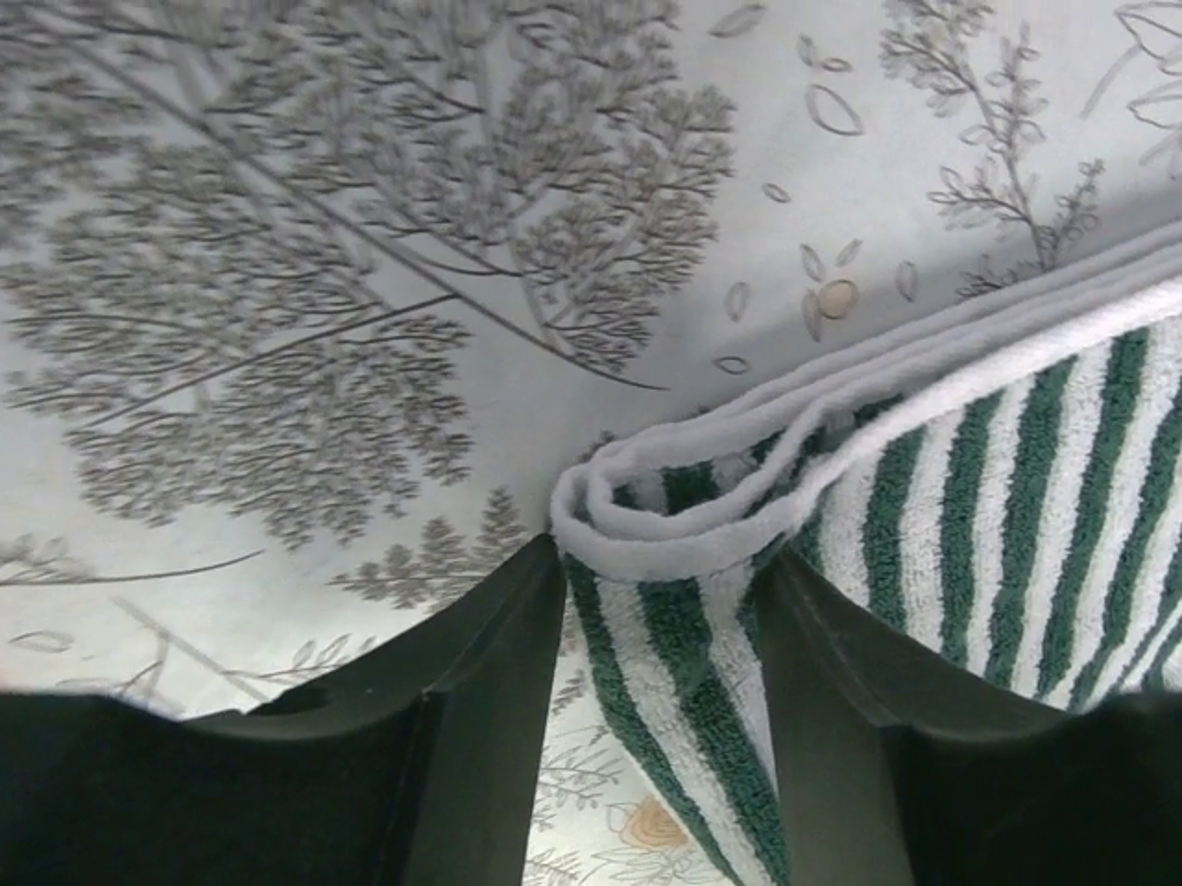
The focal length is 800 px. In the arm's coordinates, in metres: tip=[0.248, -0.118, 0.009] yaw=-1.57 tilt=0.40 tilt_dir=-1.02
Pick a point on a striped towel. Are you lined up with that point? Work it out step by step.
Striped towel: at (1110, 475)
Spot straight below the gripper: (658, 555)
Gap right in the image ~ 0.104 m
Gap up in the image ~ -0.004 m
Image right, in the arm's axes = (cos(yaw), sin(yaw)) = (cos(-1.57), sin(-1.57)) = (0.001, -1.000)
Image up, in the arm's axes = (-sin(yaw), cos(yaw)) = (1.000, 0.001)
Move = gap right * image right + gap up * image up = 0.104 * (0.001, -1.000) + (-0.004) * (1.000, 0.001) = (-0.004, -0.104) m
New position = tip + move = (0.248, -0.118) + (-0.004, -0.104) = (0.244, -0.222) m
Distance to move = sqrt((-0.004)**2 + (-0.104)**2) = 0.104 m
Lined up (within 0.02 m)? 0.104 >= 0.02, so no
